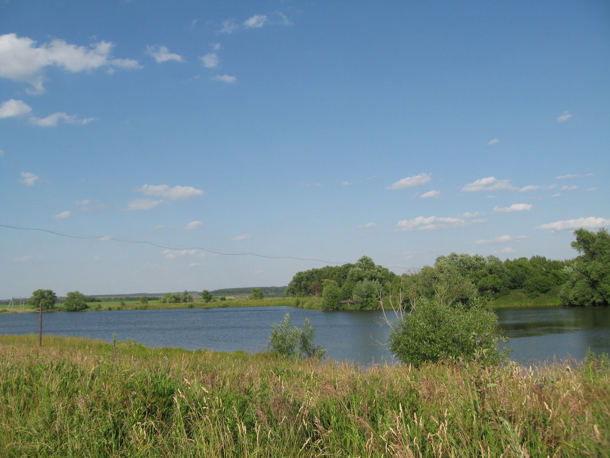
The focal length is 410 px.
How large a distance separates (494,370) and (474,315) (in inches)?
724

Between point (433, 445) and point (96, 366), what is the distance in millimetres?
5360

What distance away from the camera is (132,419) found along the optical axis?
413 cm

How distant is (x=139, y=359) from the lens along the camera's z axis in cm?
923

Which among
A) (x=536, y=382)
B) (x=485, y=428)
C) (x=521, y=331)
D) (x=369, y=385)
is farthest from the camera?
(x=521, y=331)

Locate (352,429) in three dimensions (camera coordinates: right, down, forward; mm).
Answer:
(423, 1773, 3672)

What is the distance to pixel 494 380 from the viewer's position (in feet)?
12.6

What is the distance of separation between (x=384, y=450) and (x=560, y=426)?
4.31 feet

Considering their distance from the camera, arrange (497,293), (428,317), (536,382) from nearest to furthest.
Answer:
(536,382) < (428,317) < (497,293)

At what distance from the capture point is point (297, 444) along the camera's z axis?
3.56 metres

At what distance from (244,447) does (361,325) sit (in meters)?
49.2

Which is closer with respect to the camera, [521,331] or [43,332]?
[521,331]

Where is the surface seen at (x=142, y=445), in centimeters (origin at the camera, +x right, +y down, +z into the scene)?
(-149, 198, 379)

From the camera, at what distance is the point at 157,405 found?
15.1ft

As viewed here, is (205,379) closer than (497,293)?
Yes

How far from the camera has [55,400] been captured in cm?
488

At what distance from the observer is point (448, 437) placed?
3229mm

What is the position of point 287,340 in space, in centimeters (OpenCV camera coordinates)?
(-112, 693, 2578)

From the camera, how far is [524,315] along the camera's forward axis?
5594 cm

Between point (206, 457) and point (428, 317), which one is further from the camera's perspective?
point (428, 317)

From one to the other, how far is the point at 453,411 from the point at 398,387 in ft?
3.86

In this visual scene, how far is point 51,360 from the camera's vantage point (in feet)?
23.3

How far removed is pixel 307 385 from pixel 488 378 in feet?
8.26
